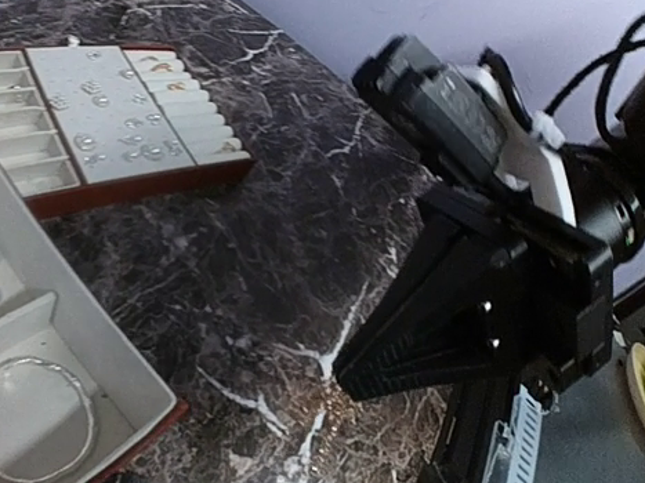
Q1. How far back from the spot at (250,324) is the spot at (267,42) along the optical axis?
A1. 28.2 cm

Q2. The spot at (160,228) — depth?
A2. 31.0 cm

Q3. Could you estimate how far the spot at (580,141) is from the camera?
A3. 62.3 cm

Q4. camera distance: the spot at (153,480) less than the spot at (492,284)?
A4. no

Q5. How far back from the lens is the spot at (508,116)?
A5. 14.7 cm

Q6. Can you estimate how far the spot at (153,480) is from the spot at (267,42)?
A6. 54.4 cm

